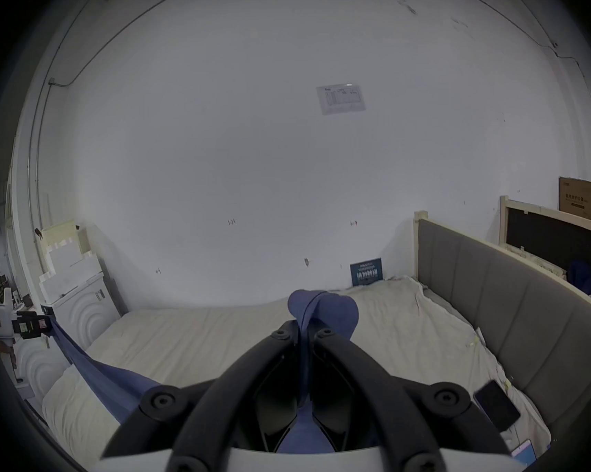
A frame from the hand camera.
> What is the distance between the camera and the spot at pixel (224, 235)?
100.2 centimeters
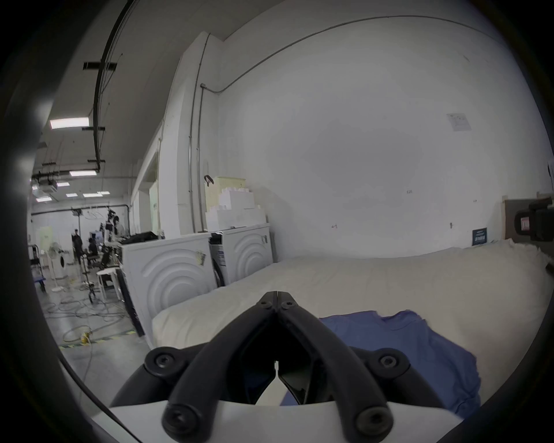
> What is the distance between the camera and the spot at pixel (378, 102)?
95.6 centimeters
